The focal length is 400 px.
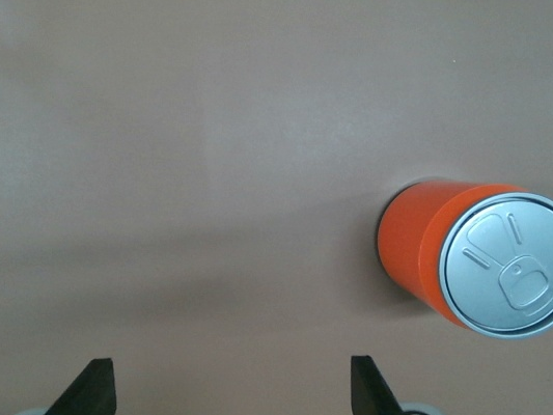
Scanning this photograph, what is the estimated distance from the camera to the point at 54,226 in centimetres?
62.3

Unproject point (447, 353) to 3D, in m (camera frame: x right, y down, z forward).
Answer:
(0.285, 0.243, 0.672)

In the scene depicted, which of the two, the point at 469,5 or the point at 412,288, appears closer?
the point at 412,288

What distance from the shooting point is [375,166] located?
2.082ft

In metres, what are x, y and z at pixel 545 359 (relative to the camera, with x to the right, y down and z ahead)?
(0.449, 0.255, 0.679)

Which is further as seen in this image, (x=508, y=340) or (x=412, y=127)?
(x=508, y=340)

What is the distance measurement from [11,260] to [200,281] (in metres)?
0.31

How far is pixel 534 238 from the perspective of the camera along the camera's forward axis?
44.5cm

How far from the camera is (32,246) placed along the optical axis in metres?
0.62

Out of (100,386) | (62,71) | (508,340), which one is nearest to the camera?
(100,386)

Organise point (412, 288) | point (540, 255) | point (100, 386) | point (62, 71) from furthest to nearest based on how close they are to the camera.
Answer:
1. point (62, 71)
2. point (412, 288)
3. point (540, 255)
4. point (100, 386)

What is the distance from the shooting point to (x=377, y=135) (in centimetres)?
63.0

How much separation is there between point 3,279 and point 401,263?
618 mm

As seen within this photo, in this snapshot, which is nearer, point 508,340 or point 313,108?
point 313,108

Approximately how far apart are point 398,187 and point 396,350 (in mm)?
270

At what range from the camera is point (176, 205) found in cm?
62.8

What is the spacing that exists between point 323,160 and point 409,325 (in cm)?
30.7

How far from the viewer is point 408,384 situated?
2.213 ft

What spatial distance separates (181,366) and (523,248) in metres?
0.53

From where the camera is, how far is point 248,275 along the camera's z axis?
2.115 feet

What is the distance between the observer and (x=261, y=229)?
2.093 ft

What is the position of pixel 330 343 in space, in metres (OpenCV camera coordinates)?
(0.089, 0.226, 0.662)

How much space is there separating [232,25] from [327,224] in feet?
1.10
